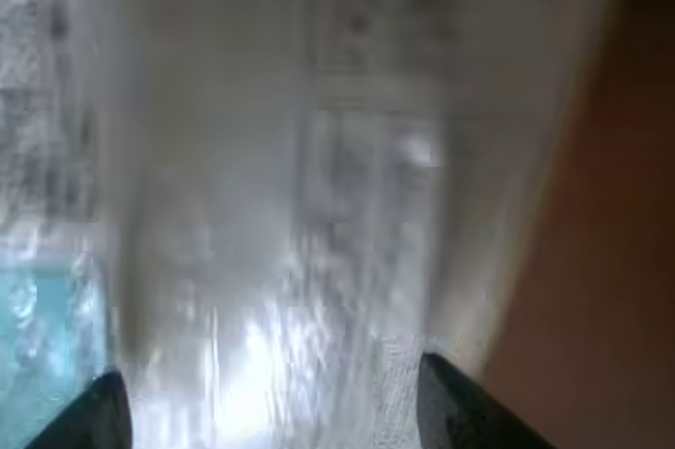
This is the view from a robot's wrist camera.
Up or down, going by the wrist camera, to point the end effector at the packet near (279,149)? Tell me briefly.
Up, in its own frame.
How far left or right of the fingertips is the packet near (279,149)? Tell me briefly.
Maybe 0.5 centimeters right.
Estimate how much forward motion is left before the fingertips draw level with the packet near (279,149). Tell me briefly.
About 4.5 centimeters.
